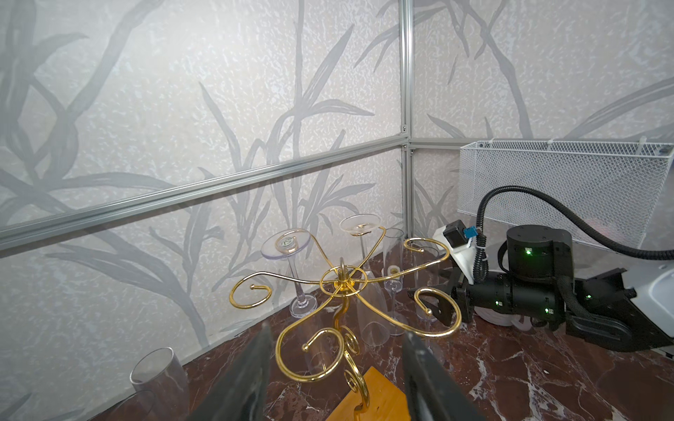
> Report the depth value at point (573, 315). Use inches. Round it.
12 inches
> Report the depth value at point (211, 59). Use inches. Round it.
20 inches
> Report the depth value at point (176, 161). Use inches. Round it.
21 inches
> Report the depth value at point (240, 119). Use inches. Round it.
23 inches
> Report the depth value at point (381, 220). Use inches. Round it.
35 inches
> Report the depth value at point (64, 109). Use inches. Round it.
16 inches
